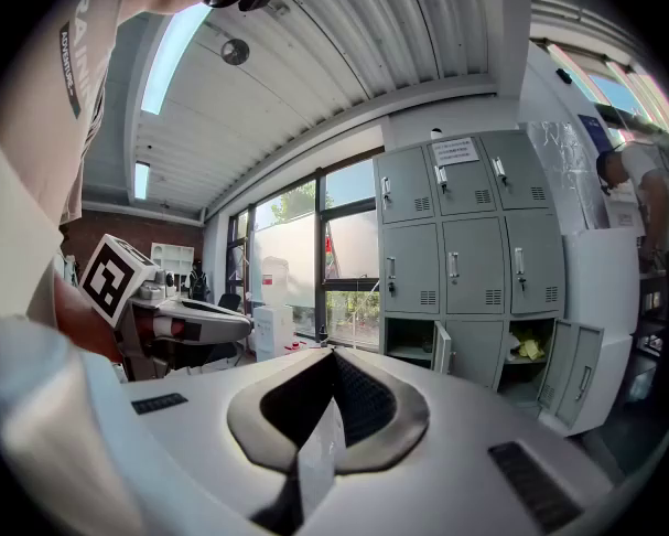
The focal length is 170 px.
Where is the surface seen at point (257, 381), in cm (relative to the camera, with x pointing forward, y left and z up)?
(6.3, 3.5, -5.1)

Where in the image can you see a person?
(657, 202)

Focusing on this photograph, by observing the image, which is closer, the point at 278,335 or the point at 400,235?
the point at 400,235

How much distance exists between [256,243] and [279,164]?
4.548ft

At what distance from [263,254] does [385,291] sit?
2.31 m

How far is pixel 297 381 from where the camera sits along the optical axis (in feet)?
0.24

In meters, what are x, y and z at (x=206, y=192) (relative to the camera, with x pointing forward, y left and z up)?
(2.689, 2.564, 1.502)

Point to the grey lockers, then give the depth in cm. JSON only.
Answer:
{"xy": [466, 247], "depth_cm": 60.7}

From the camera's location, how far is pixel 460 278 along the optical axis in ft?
2.03

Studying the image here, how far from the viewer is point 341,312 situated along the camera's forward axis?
72.43 inches

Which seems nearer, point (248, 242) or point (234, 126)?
point (234, 126)

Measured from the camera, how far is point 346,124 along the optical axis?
1364 millimetres

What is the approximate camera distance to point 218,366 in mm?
1682

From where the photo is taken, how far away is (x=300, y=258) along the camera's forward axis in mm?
2147

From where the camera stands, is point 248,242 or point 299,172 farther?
point 248,242

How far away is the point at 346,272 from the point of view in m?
1.82

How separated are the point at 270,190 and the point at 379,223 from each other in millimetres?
2307

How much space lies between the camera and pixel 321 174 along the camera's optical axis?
1960 millimetres

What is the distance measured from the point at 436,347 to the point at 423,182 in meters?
0.77
